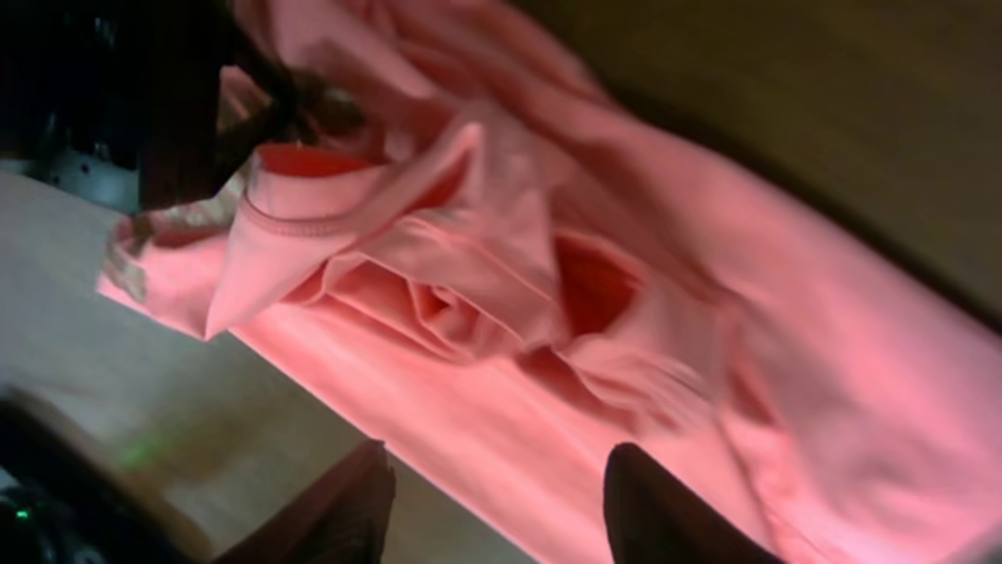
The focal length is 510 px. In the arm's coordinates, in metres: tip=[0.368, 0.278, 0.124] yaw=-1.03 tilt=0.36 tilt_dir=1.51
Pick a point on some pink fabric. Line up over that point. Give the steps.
Pink fabric: pixel (540, 292)
Spot straight below the gripper: (578, 315)
Gap right in the image: about -0.010 m
Gap up in the image: about 0.012 m
Image right, in the arm's axes = (cos(yaw), sin(yaw)) = (cos(-1.03), sin(-1.03)) = (0.515, -0.857)
Image up, in the arm's axes = (-sin(yaw), cos(yaw)) = (0.857, 0.515)
Move = gap right * image right + gap up * image up = -0.010 * (0.515, -0.857) + 0.012 * (0.857, 0.515) = (0.005, 0.015) m
Goal = tip + move = (0.368, 0.278) + (0.005, 0.015) = (0.373, 0.293) m
Length of the move = sqrt(0.005^2 + 0.015^2) = 0.016 m
Already lined up (within 0.02 m)? 0.016 < 0.02, so yes
